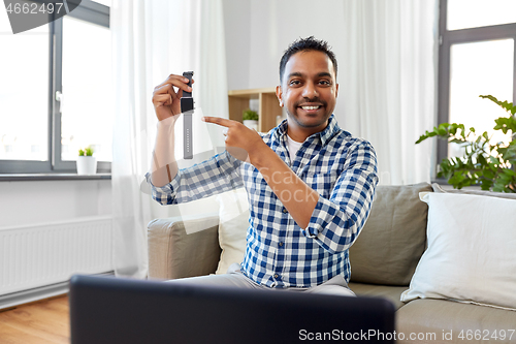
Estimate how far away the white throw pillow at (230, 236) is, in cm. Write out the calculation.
Edges: (229, 191), (226, 273)
True size: about 31.2 cm
Size in pixels = sqrt((229 - 226)^2 + (273 - 191)^2) = 82 px
Focal length: about 440 px
Distance from the camera = focal length * true size / size in pixels = 440 * 31.2 / 82 = 167.4 cm
